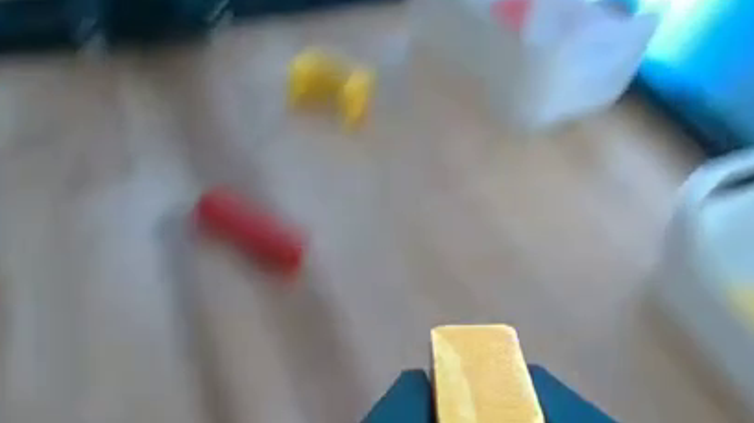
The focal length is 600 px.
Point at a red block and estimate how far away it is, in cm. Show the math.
Location: (235, 218)
Edges: (240, 250), (262, 209)
Span in the image = sqrt((262 - 240)**2 + (250 - 209)**2) = 47 px
Real span ~ 3.0 cm
Depth = focal length * real span / span in the image = 600 * 3.0 / 47 = 38.3 cm
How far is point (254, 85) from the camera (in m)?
0.493
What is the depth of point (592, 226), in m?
0.423
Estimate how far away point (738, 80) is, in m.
2.169
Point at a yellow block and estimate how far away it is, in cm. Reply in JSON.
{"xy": [485, 394], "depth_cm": 8.8}
